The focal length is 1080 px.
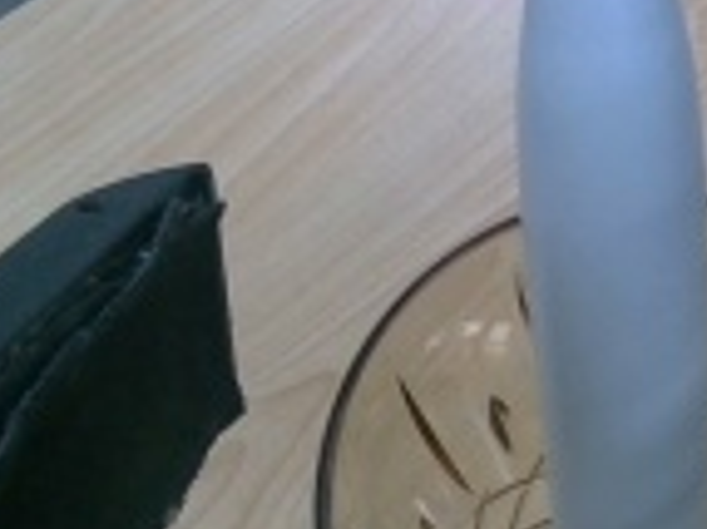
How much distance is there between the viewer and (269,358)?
0.896 ft

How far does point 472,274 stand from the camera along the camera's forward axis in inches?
6.11

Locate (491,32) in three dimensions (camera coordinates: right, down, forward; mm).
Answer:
(41, -68, 311)

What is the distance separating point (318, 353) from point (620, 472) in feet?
0.45

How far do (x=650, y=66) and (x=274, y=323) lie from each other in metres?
0.17

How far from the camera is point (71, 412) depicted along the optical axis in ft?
0.25

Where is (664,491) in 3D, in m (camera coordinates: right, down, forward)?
(0.041, 0.030, 0.139)

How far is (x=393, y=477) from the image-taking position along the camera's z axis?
16.0 cm

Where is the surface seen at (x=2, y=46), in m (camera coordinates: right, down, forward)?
(-0.109, -0.070, 0.365)

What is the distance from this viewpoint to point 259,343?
0.906 feet

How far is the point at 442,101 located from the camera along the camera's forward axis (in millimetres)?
301

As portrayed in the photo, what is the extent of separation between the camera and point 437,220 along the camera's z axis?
0.920 feet

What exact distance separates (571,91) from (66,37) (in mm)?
271

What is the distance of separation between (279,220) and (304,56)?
0.192 ft

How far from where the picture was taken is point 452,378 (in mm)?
166

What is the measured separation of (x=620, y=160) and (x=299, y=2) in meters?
0.24

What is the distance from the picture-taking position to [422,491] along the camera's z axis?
0.17 meters
